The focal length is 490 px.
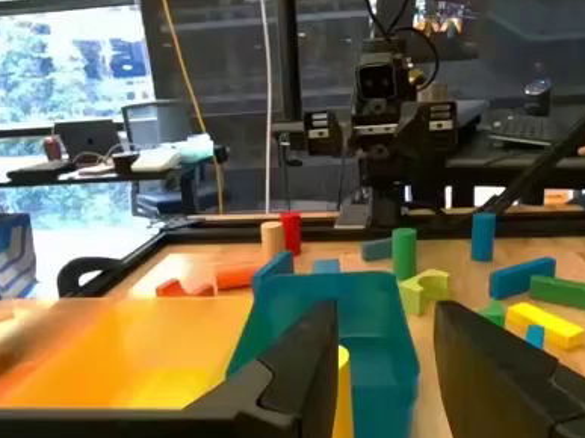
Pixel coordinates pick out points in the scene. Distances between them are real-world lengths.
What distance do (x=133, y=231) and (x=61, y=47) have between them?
4.198ft

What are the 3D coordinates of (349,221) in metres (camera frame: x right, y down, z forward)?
(0.095, 0.004, 0.790)

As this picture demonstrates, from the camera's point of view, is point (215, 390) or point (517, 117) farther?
point (517, 117)

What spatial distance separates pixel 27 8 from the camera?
3296 mm

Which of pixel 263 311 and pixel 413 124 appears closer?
pixel 263 311

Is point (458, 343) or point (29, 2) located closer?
point (458, 343)

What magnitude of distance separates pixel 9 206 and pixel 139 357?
3.271m

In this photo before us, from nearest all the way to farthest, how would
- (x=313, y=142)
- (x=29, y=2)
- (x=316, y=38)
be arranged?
(x=313, y=142), (x=316, y=38), (x=29, y=2)

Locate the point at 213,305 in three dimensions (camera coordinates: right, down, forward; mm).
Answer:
(-68, 77, 436)

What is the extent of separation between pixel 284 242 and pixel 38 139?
277.3 centimetres

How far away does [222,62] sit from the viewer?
320.9 centimetres

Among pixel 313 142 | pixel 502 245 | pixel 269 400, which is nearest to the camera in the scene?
pixel 269 400

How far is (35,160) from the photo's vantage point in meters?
2.351

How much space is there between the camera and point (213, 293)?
0.602 meters

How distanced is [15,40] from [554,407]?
12.933 feet

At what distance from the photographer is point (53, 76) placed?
133.24 inches

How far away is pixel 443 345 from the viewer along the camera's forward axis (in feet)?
0.307

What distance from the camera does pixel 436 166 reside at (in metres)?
0.988

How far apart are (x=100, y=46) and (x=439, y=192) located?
3.001 m

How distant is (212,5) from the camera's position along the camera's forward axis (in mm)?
3134

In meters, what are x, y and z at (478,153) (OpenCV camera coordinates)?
(0.405, -0.143, 1.040)

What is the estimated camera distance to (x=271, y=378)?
0.069 metres

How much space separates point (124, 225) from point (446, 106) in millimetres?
3250
